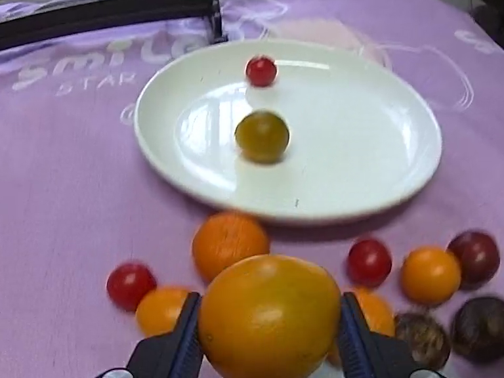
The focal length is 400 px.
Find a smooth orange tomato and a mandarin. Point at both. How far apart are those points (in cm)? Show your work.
Smooth orange tomato: pixel (270, 321), depth ~ 9.5 cm
Mandarin: pixel (230, 243), depth ~ 22.6 cm
Gap in the image plane ~ 2.3 cm
Depth gap = 22.6 - 9.5 = 13.1 cm
Distance = sqrt(gap in the image plane**2 + depth gap**2) = sqrt(2.3**2 + 13.1**2) = 13.3 cm
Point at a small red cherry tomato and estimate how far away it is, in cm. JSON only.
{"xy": [261, 70], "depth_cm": 37.9}
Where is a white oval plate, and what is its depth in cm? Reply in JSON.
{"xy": [342, 193], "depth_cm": 29.6}
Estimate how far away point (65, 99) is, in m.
0.362
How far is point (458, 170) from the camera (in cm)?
33.6
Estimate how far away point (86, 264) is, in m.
0.246
